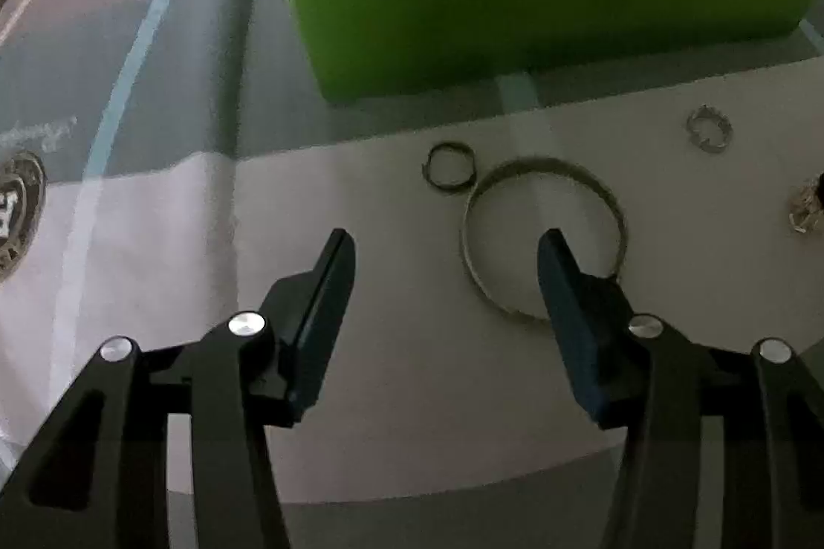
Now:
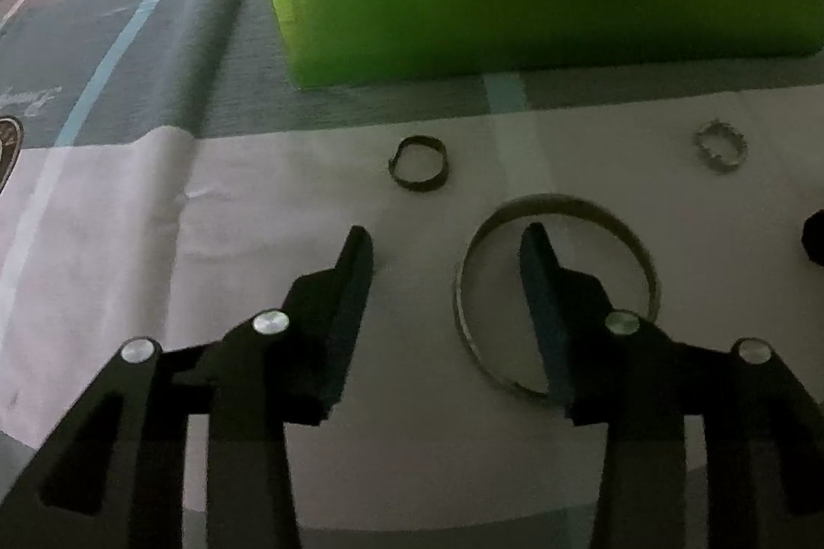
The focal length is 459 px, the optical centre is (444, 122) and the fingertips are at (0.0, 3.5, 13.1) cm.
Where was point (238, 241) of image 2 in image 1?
[298, 257]
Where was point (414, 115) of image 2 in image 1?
[439, 121]
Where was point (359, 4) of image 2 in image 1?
[381, 28]
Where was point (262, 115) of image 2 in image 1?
[296, 132]
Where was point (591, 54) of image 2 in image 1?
[590, 51]
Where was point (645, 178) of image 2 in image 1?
[646, 163]
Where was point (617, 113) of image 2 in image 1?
[618, 104]
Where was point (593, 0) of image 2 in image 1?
[592, 6]
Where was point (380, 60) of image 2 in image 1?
[402, 72]
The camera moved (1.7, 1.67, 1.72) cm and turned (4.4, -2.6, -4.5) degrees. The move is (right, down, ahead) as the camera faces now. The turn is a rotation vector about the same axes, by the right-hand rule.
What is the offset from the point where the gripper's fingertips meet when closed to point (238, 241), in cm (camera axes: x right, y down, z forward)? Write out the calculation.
Match in image 1: (298, 257)
Lens distortion: too large to triangulate
Depth ≈ 13.4 cm
Right of the camera ≈ -6.7 cm
Down from the camera ≈ 3.8 cm
From the fingertips = (right, down, depth) − fingertips = (-6.7, 3.8, 13.4) − (0.0, 3.5, 13.1) = (-6.7, 0.3, 0.3) cm
Between the fingers? no
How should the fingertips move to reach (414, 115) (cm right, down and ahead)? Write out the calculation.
Match in image 1: (439, 121)
Lens distortion: small
With the camera's turn undone = (439, 121) rotated by (-4.4, 2.6, 4.5) degrees = (459, 157)
Shift in x = 459 − 414 = 45 px
Pixels from centre = 459 − 444 = 15 px
Depth = (focal length × move right − pixels from centre × move ahead) ÷ shift = (459 × 1.7 − 15 × 1.72) ÷ 45 = (780.3 − 25.8) ÷ 45 = 754.5 ÷ 45 = 16.8 cm
Right of the camera = (x − centre x) × depth ÷ focal length = (414 − 444) × 16.8 ÷ 459 = -1.1 cm
Down from the camera = (y − centre y) × depth ÷ focal length = (115 − 122) × 16.8 ÷ 459 = -0.3 cm
From the fingertips = (right, down, depth) − fingertips = (-1.1, -0.3, 16.8) − (0.0, 3.5, 13.1) = (-1.1, -3.8, 3.7) cm
Between the fingers? no
